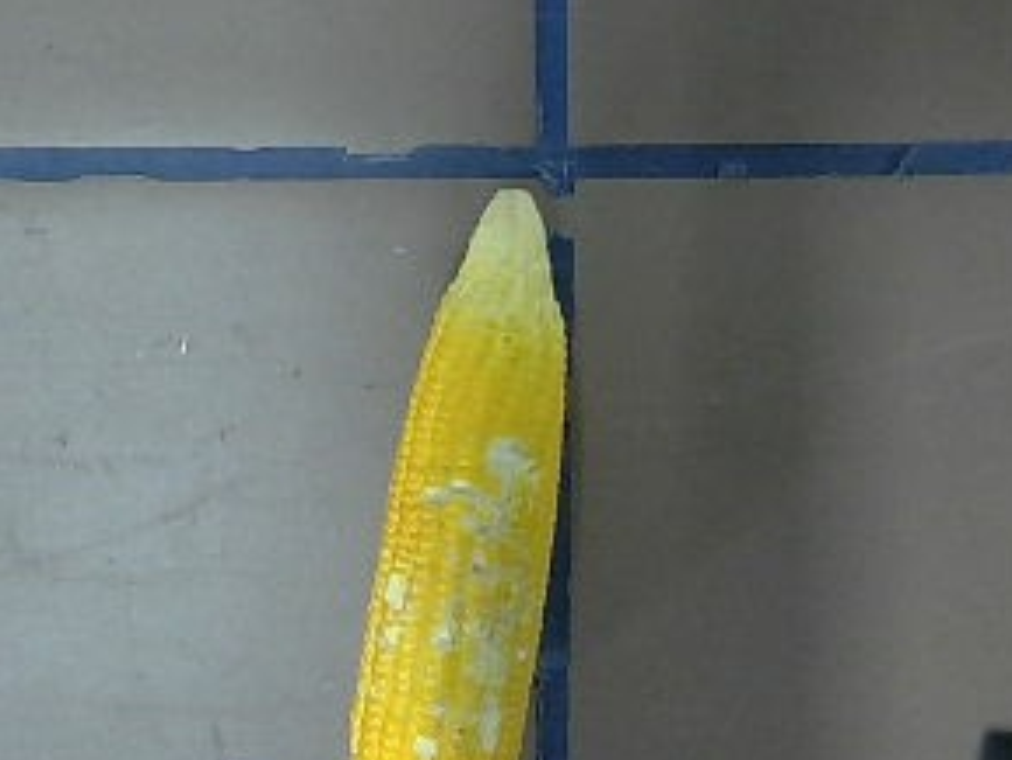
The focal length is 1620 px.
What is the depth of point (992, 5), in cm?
48.0
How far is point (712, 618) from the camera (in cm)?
50.6
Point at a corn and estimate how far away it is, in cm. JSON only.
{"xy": [453, 628], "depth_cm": 45.5}
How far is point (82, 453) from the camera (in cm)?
50.4
